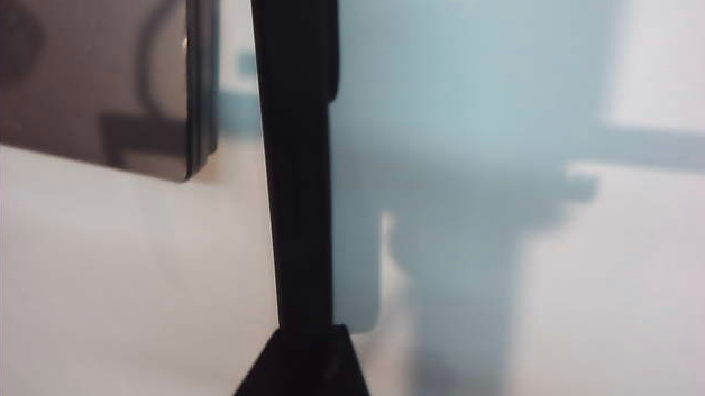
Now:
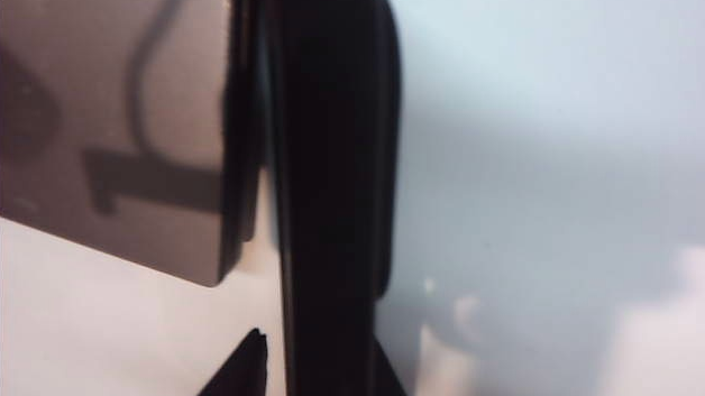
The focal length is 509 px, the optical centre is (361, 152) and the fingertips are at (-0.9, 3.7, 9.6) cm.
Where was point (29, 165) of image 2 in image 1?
[13, 88]
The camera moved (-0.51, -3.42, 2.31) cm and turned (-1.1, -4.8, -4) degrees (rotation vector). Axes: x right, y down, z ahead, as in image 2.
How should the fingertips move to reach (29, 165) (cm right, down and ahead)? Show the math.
Same point in image 1: (13, 88)
Lens distortion: small
With the camera's turn undone = (13, 88) rotated by (1.1, 4.8, 4) degrees = (77, 60)
Parallax in y = 60 - 165 = -105 px
Pixels from centre = 60 - 152 = -92 px
Depth = (focal length * move down - pixels from centre * move ahead) / parallax = (509 * (-3.42) - (-92) * 2.31) / (-105) = (-1740.78 - (-212.52)) / (-105) = -1528.26 / (-105) = 14.6 cm
Right of the camera = (x - centre x) * depth / focal length = (29 - 361) * 14.6 / 509 = -9.5 cm
Down from the camera = (y - centre y) * depth / focal length = (165 - 152) * 14.6 / 509 = 0.4 cm
Offset = (right, down, depth) - fingertips = (-9.5, 0.4, 14.6) - (-0.9, 3.7, 9.6) = (-8.6, -3.3, 5.0) cm
Between the fingers? no
